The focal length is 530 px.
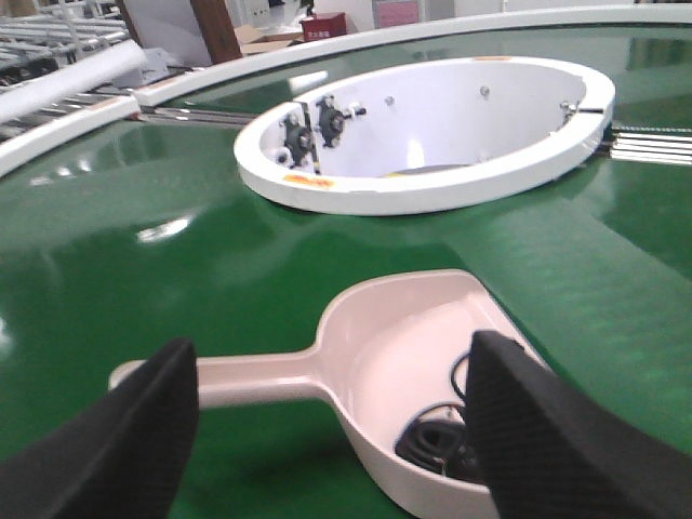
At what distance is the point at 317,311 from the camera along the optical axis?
50.4 cm

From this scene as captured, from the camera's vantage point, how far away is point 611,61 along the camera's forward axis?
1072mm

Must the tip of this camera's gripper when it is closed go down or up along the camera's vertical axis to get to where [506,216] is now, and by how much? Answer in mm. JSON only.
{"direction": "up", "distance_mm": 52}

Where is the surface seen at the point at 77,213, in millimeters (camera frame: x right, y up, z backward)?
(-385, 34, -815)

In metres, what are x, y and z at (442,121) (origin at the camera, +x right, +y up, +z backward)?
(0.240, 0.246, -1.146)

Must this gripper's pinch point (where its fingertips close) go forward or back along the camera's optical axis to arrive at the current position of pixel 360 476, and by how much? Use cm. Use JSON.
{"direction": "forward", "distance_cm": 22.4}

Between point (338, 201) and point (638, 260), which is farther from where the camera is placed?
point (338, 201)

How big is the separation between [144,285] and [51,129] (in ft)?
2.441

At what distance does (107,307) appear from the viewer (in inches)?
22.44

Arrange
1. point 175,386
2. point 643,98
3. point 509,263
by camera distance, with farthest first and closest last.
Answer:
point 643,98, point 509,263, point 175,386

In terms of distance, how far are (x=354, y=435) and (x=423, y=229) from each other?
335 mm

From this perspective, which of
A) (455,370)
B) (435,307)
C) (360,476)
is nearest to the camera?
(360,476)

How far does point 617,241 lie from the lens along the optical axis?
0.524m

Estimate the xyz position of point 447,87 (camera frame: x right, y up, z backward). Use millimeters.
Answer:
(245, 314, -1125)

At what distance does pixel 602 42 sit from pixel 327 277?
1027mm

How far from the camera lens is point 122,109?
51.23 inches

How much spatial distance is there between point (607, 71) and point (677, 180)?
49.2cm

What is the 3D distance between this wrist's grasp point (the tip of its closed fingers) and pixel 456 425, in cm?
24.9

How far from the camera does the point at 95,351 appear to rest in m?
0.504

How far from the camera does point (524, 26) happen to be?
1497 millimetres

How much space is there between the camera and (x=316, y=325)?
486 mm

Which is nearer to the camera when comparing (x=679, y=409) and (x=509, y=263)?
(x=679, y=409)

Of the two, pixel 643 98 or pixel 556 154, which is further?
pixel 643 98

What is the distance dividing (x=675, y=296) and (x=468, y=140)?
0.742 meters

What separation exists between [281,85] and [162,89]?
1.027 feet

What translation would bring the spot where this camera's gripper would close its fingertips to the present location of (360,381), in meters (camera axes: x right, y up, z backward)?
(0.023, -0.082, -0.291)

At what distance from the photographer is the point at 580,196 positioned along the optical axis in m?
0.613
